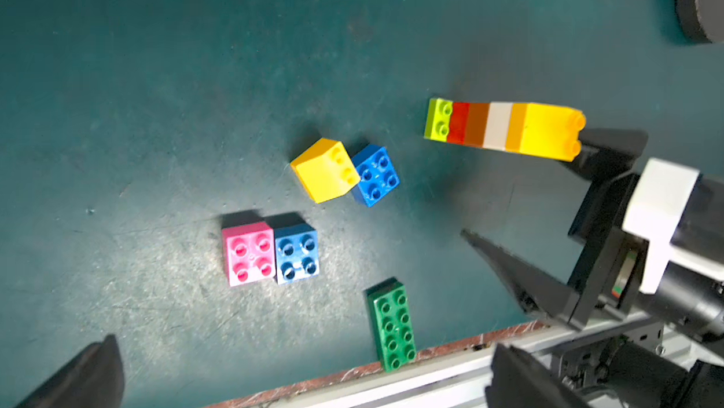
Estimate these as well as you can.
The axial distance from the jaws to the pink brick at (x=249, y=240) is 14.0cm.
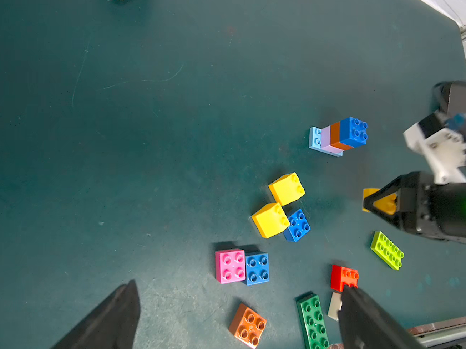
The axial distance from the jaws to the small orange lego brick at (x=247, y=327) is 10.7cm.
